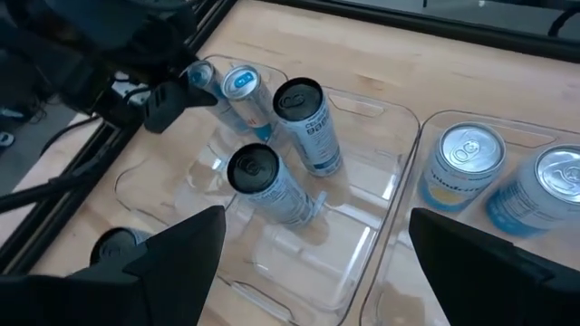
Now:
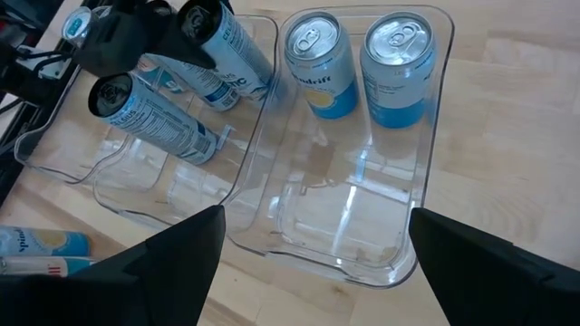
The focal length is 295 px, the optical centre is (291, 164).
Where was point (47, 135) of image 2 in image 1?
[122, 159]
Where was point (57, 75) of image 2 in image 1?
[141, 101]
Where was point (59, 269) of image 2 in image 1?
hidden
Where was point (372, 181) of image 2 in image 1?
hidden
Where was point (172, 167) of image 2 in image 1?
[260, 225]
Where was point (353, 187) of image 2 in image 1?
hidden
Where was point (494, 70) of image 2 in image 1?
out of view
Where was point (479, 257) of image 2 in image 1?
on the gripper
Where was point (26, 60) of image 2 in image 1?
[116, 82]
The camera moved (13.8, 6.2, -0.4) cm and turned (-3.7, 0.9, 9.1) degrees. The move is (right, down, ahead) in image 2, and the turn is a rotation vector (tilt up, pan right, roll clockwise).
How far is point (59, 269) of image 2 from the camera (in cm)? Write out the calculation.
Match in image 1: hidden, so can't triangulate
Depth by eye ≈ 35.4 cm
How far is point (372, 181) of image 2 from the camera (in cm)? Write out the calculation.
Match in image 1: hidden, so can't triangulate
Depth by eye ≈ 34.6 cm
